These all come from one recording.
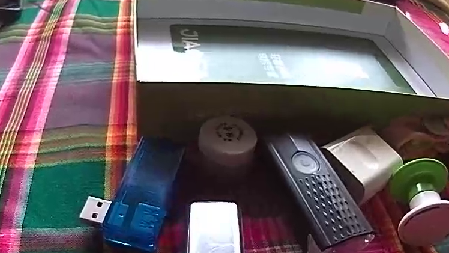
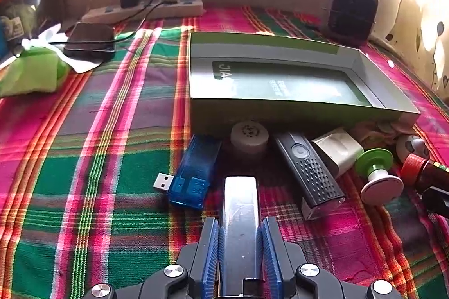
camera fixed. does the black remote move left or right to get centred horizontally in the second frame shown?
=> Left.
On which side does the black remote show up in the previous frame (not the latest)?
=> Right.
